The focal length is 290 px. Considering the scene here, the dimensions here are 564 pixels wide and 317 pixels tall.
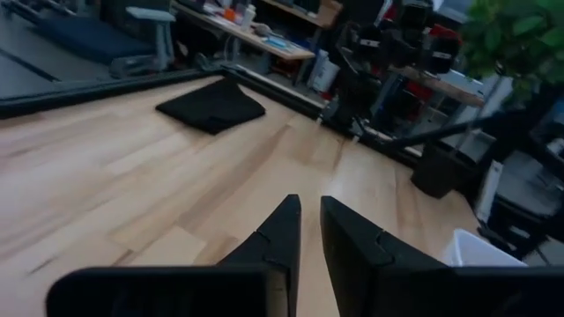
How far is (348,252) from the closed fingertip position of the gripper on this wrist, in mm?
37

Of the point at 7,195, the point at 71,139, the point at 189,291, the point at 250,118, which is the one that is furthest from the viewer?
the point at 250,118

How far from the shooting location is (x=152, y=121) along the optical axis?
0.465m

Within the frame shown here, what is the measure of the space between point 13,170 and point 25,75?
2492mm

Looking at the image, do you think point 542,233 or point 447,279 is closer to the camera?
point 447,279

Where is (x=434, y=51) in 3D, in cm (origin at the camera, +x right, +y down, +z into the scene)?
(28.0, -20.5, 52.7)

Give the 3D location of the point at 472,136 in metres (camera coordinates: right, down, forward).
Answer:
(0.448, -0.058, 0.671)

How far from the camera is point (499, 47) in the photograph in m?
0.494

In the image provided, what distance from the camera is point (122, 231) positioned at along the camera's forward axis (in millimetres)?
276

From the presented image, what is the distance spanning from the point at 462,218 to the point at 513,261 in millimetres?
286

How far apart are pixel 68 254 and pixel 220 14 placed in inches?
93.69

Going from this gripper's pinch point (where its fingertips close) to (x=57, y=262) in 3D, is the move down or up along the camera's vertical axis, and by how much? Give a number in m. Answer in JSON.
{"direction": "down", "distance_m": 0.063}

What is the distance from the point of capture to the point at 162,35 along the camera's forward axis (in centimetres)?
183.0

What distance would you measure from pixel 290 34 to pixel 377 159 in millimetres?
3176

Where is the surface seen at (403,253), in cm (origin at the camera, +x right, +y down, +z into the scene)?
(2.7, 2.0, 6.3)

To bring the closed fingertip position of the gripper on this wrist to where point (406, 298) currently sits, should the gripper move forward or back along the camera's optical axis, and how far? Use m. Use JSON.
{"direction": "back", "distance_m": 0.063}

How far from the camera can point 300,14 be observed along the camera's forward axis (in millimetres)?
4013

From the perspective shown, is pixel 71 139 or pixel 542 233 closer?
pixel 71 139

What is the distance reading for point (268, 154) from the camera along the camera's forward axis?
0.517 metres

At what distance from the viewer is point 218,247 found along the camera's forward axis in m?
0.302

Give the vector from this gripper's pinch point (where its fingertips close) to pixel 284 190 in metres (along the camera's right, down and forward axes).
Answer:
(-0.010, 0.026, 0.331)

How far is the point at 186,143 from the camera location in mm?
448

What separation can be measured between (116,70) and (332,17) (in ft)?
10.402

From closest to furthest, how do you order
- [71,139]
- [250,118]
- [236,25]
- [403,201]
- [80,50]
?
[71,139], [403,201], [250,118], [80,50], [236,25]

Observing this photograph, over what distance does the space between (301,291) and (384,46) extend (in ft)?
1.513

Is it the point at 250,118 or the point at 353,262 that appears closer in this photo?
the point at 353,262

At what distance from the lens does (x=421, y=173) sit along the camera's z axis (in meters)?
0.649
